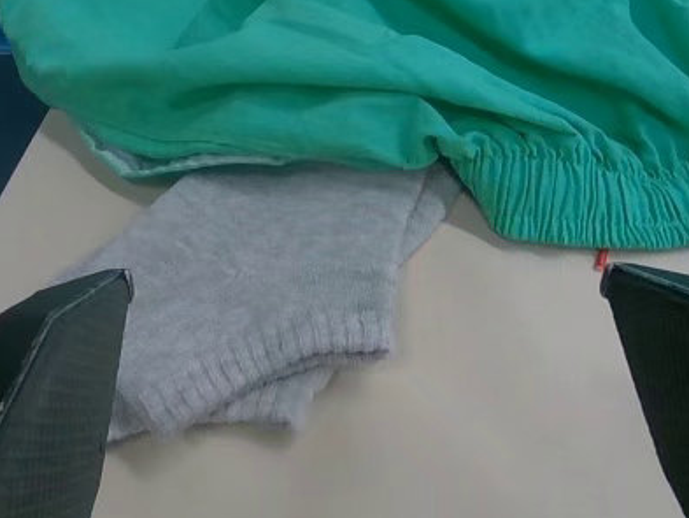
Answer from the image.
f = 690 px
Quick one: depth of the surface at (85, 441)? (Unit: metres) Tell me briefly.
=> The depth is 0.079m.
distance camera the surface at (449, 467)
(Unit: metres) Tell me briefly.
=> Maybe 0.176m.
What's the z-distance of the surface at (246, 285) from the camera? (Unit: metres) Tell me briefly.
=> Its depth is about 0.195m.
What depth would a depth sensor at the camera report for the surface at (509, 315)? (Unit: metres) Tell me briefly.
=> About 0.205m from the camera.
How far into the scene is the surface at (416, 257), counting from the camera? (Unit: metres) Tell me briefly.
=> I'd say 0.219m.
